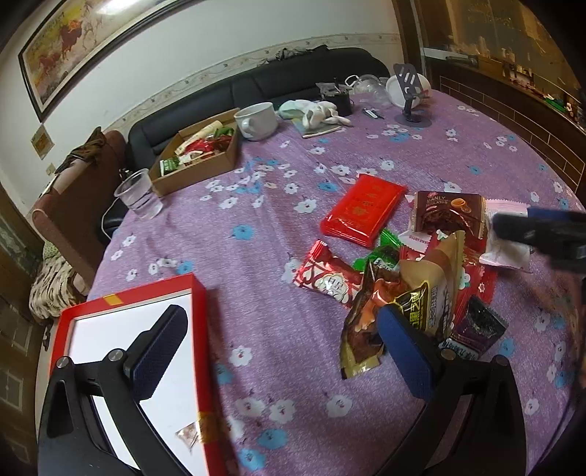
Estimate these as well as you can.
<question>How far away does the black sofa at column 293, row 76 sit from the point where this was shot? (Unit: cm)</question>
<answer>The distance between the lens and the black sofa at column 293, row 76 is 110.8 cm.</answer>
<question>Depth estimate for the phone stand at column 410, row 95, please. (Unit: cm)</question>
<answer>The estimated depth of the phone stand at column 410, row 95 from the camera is 31.6 cm.</answer>
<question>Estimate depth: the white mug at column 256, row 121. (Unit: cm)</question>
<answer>The image puts the white mug at column 256, row 121 at a depth of 40.1 cm.</answer>
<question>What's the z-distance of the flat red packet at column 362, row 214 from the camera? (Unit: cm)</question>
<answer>In camera coordinates, the flat red packet at column 362, row 214 has a depth of 21.0 cm.</answer>
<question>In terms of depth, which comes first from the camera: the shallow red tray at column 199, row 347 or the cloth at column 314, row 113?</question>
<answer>Between the cloth at column 314, row 113 and the shallow red tray at column 199, row 347, the nearer to the camera turns out to be the shallow red tray.</answer>
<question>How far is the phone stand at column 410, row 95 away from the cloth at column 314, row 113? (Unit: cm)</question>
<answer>Measured in 3D, the distance from the phone stand at column 410, row 95 to the cloth at column 314, row 113 is 19.7 cm.</answer>
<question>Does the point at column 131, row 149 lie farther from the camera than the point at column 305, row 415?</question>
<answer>yes</answer>
